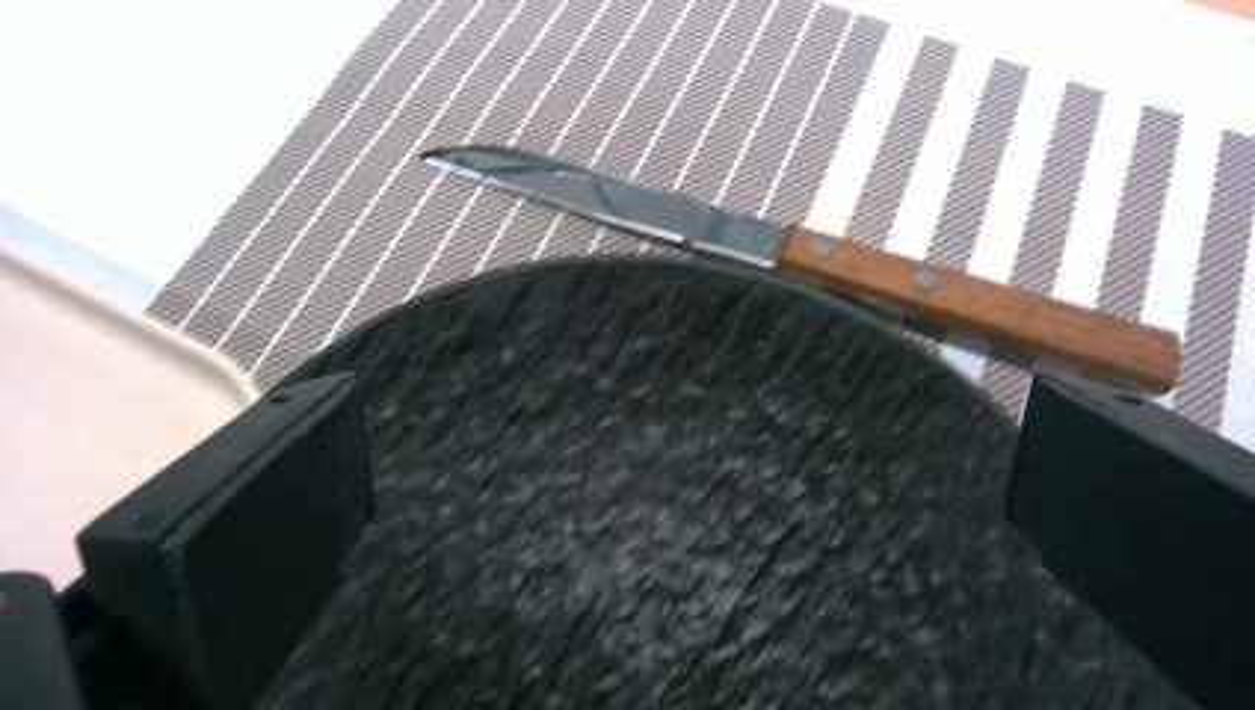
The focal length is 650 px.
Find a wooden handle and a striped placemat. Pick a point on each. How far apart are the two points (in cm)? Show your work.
Wooden handle: at (1126, 353), depth ≈ 15.2 cm
Striped placemat: at (782, 107), depth ≈ 19.6 cm
Difference in the image plane ≈ 10.4 cm
Depth difference = 19.6 − 15.2 = 4.4 cm
Straight-line distance = √(difference in the image plane² + depth difference²) = √(10.4² + 4.4²) = 11.3 cm
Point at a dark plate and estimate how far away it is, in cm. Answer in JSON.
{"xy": [691, 468], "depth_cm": 14.4}
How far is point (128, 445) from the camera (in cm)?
15.8
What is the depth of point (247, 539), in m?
0.063
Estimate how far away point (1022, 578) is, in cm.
12.9
